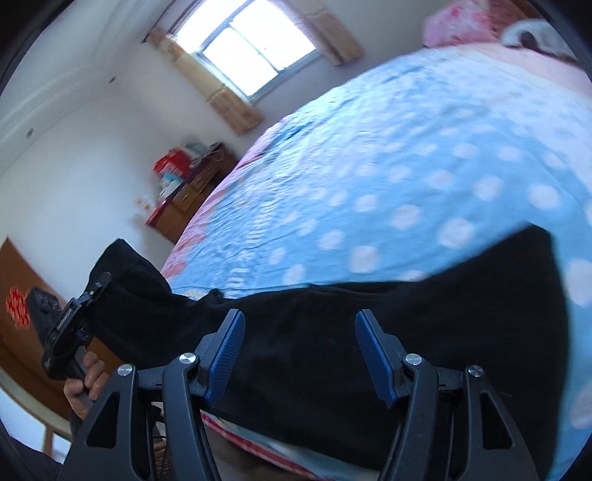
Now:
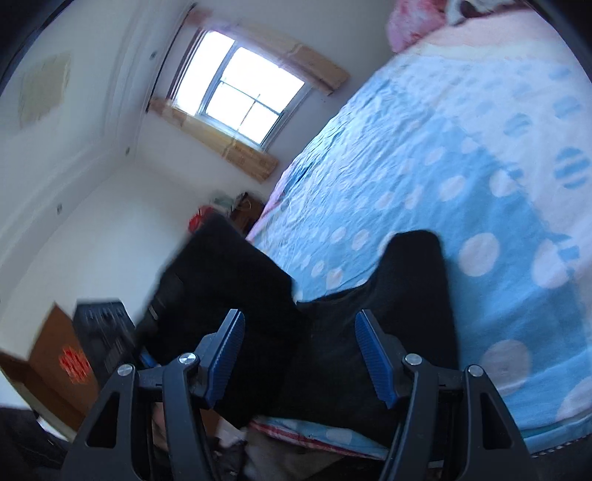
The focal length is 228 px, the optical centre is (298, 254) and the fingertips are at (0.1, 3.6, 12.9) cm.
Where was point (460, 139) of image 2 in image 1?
[541, 150]
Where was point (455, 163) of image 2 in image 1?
[541, 172]
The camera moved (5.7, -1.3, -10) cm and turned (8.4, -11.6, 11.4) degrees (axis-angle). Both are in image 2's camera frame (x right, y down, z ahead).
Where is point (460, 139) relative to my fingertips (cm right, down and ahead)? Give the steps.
Same point in image 1: (541, 150)
Lens distortion: too large to triangulate
Depth by eye ≈ 17.2 cm
Right of the camera ≈ 17.1 cm
Down from the camera ≈ -12.1 cm
From the fingertips = (right, down, depth) − fingertips = (17.1, -12.1, 17.2) − (0.1, 3.6, 12.9) = (17.0, -15.7, 4.3) cm
If I closed now, would that point be between the fingertips? no
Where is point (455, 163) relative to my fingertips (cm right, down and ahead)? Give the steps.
Same point in image 1: (541, 172)
Lens distortion: too large to triangulate
Depth by eye ≈ 16.8 cm
Right of the camera ≈ 15.2 cm
Down from the camera ≈ -8.8 cm
From the fingertips = (right, down, depth) − fingertips = (15.2, -8.8, 16.8) − (0.1, 3.6, 12.9) = (15.1, -12.4, 3.9) cm
If I closed now, would that point be between the fingertips? no
